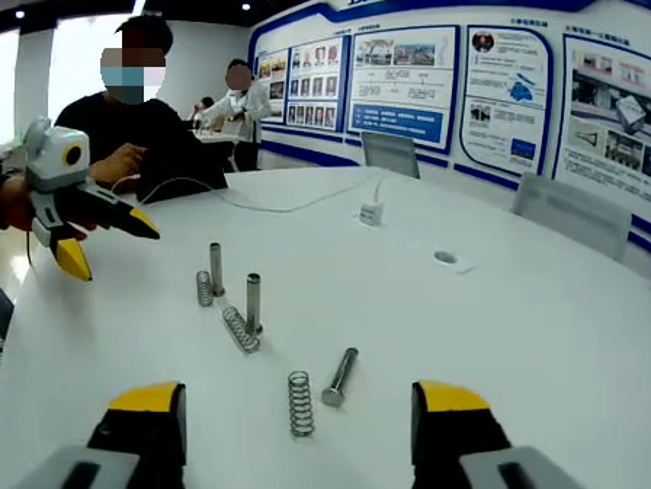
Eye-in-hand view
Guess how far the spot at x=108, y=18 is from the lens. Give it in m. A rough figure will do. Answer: 2.56 m.
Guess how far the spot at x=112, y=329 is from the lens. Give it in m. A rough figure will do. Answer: 0.23 m.
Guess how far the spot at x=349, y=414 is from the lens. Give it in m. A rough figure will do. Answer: 0.20 m.
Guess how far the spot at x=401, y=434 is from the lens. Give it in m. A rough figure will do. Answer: 0.18 m.
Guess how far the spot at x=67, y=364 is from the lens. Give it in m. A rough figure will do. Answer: 0.18 m.
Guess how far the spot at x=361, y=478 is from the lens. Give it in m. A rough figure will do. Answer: 0.15 m.
